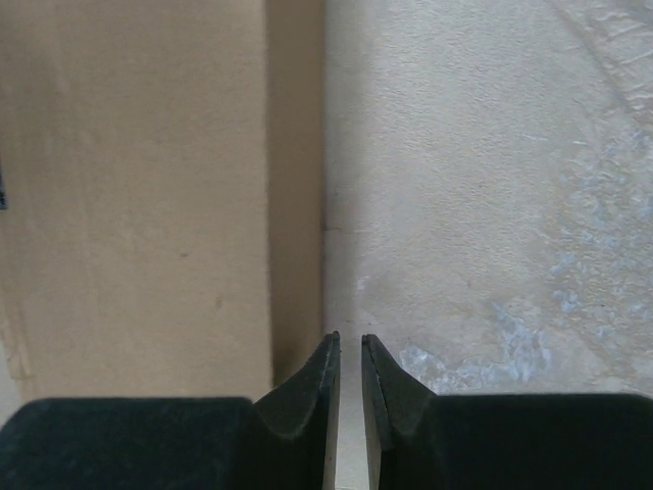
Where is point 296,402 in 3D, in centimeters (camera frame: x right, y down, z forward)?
(-0.5, 2.9, 8.3)

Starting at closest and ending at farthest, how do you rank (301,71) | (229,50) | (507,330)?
(229,50) → (301,71) → (507,330)

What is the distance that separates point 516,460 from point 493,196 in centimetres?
13.0

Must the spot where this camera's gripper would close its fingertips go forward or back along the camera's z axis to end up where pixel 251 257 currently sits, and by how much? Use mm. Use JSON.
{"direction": "back", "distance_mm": 27}

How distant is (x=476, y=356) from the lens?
163 millimetres

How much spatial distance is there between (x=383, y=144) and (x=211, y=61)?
6.6 centimetres

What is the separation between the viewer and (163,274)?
0.130 metres

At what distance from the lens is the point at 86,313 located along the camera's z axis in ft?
0.470

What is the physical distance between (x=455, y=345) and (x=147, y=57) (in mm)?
137

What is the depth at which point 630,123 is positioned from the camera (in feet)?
0.429

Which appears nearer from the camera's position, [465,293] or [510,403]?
[510,403]

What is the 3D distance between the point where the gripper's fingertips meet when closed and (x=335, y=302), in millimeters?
29

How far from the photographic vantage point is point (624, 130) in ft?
0.431

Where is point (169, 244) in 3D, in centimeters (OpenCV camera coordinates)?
(-4.3, 0.0, 12.7)

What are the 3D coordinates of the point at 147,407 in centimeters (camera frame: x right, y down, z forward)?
(-1.4, 1.3, 3.5)

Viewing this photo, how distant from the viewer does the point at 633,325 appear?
5.65 inches

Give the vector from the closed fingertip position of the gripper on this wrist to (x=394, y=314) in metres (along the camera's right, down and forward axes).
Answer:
(0.018, -0.001, 0.022)

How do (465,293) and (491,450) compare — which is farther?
(465,293)

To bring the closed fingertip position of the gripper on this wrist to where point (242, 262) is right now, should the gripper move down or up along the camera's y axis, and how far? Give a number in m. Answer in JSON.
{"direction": "up", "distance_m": 0.023}

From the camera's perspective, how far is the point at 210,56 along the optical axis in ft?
0.364

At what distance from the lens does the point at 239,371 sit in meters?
0.130

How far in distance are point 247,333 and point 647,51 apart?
14.4cm

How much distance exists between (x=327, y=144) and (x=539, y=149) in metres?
0.073

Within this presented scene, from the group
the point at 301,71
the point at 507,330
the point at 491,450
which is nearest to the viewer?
the point at 491,450

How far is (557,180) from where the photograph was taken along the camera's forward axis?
5.54 inches
